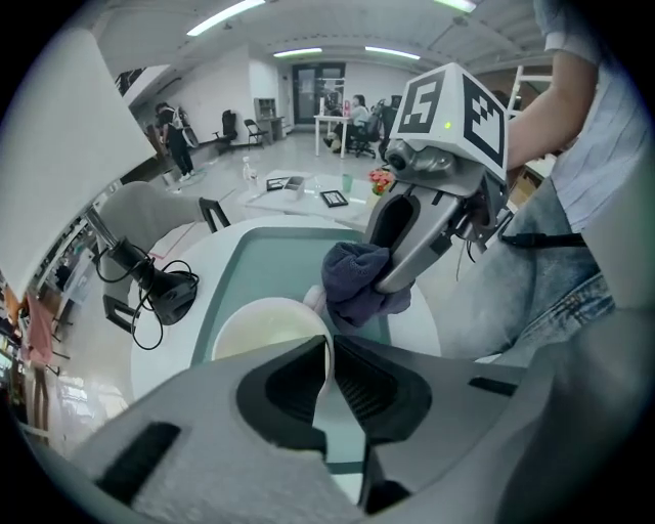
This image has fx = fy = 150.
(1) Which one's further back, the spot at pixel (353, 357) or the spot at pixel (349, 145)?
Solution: The spot at pixel (349, 145).
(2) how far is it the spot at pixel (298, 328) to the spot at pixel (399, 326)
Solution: 14.3cm.
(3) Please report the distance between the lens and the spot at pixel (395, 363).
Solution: 6.2cm.
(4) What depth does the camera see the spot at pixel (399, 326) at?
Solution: 18.8cm.
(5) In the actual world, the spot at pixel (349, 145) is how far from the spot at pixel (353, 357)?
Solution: 373.1cm.
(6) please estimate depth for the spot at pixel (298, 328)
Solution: 11.9cm.
